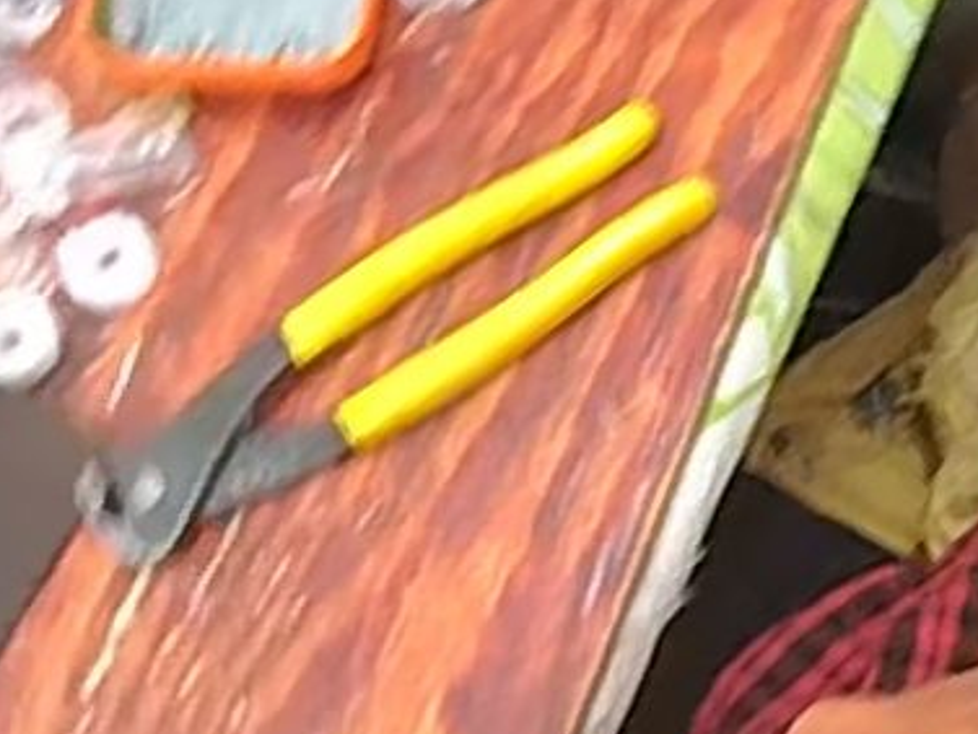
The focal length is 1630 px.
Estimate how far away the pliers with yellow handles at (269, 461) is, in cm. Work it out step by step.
Edges: (85, 520), (658, 135)
Real size ≈ 17.1 cm
Apparent size = √((658 - 85)² + (520 - 135)²) = 690 px
Distance from the camera = focal length · real size / apparent size = 1630 · 17.1 / 690 = 40.4 cm
